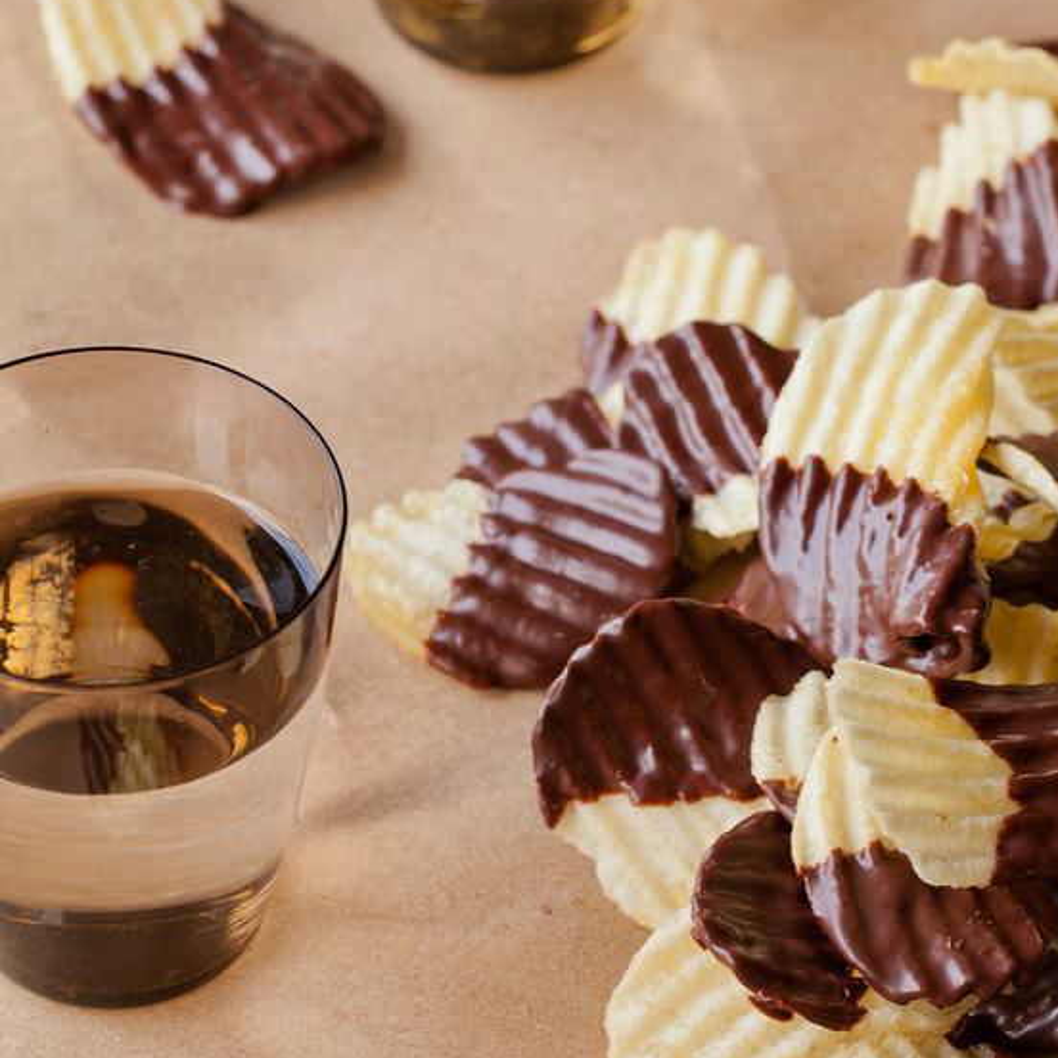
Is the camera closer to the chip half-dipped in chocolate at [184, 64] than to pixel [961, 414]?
no
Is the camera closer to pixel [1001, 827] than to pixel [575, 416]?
yes
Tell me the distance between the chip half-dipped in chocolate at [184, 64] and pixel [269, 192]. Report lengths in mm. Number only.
32
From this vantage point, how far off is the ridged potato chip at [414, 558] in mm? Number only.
623
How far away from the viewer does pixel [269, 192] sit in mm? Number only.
688
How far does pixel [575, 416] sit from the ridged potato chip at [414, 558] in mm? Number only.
40
